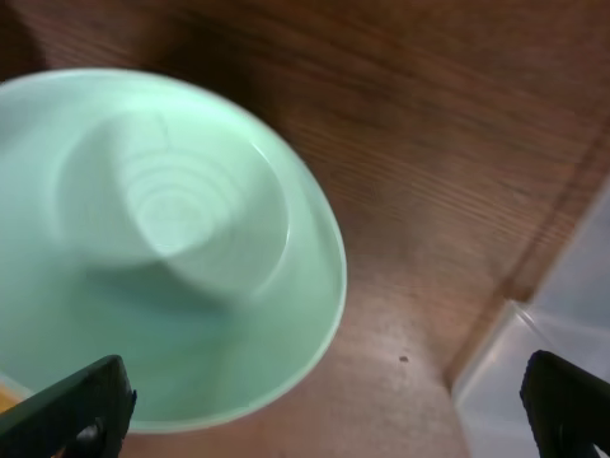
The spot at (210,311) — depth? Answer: approximately 180 millimetres
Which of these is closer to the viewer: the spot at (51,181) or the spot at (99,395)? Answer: the spot at (99,395)
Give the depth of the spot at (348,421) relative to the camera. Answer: approximately 220 millimetres
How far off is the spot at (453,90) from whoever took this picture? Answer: approximately 149 millimetres
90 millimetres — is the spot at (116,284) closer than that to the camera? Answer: no
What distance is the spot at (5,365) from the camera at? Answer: approximately 136 millimetres
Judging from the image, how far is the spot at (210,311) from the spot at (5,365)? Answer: approximately 71 millimetres
